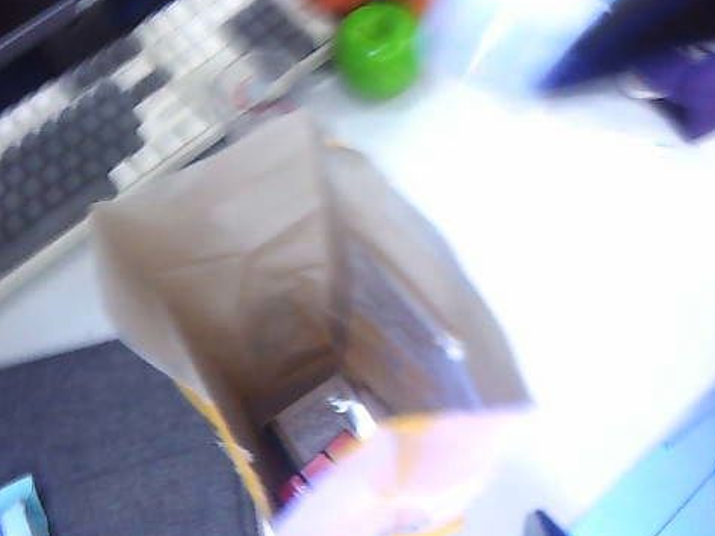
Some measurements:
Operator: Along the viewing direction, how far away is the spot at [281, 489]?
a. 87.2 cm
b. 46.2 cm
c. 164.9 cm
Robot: b
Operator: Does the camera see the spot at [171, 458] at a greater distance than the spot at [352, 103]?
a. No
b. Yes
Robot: a
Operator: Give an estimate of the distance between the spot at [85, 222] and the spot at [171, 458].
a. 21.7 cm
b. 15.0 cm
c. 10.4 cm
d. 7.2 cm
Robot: a
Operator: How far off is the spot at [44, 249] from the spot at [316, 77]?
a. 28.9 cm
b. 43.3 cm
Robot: a
